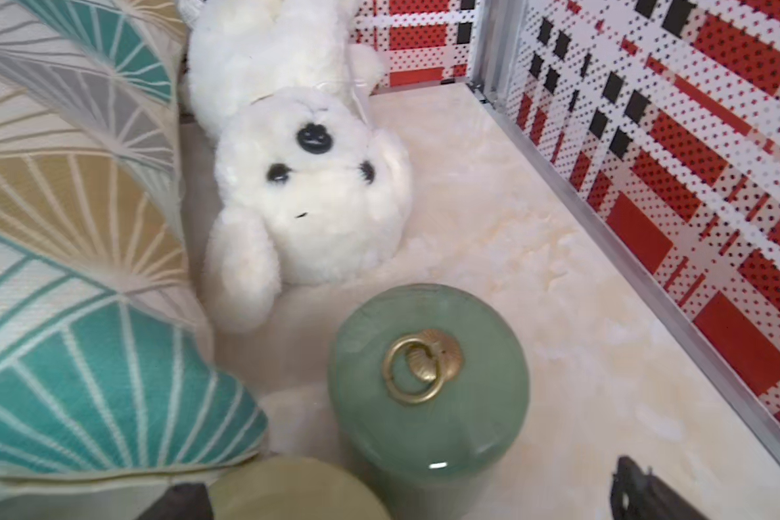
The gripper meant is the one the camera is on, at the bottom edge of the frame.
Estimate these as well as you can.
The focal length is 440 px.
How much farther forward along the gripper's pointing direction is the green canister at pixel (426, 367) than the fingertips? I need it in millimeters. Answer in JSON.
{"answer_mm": 74}
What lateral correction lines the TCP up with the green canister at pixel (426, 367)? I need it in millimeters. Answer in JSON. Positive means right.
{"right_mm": 6}
